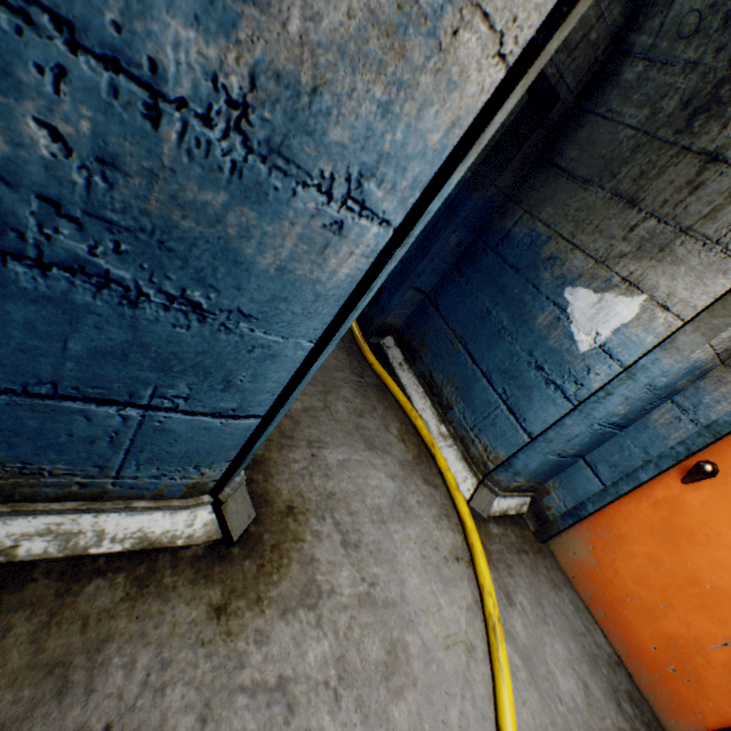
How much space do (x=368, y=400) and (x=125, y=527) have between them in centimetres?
173

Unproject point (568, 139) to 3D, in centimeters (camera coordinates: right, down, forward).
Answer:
(139, -155, 251)

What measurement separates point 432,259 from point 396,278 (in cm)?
34

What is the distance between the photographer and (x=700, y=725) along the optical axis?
193 cm

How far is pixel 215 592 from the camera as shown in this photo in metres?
1.25

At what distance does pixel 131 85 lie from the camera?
48cm

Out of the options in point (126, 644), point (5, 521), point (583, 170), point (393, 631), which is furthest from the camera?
point (583, 170)

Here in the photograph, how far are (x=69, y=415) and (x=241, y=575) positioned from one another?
2.81 ft

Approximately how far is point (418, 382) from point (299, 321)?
230 cm

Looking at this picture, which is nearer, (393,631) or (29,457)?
(29,457)

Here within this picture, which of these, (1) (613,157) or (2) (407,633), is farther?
(1) (613,157)

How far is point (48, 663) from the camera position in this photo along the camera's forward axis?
93 cm

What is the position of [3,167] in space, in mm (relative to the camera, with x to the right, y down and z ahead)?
(-493, -270, 499)

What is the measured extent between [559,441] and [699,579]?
1.03m

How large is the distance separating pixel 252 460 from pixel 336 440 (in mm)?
569

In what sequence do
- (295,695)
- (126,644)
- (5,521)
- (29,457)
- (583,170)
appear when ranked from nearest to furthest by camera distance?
(29,457) < (5,521) < (126,644) < (295,695) < (583,170)

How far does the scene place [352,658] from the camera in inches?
53.4

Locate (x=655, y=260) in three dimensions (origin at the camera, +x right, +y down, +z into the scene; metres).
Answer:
(1.57, -0.57, 1.98)

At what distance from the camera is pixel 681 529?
2146 millimetres

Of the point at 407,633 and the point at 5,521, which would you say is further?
the point at 407,633

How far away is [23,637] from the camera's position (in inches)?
36.6

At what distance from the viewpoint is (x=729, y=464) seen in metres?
2.05

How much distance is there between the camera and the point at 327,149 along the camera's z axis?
2.03ft
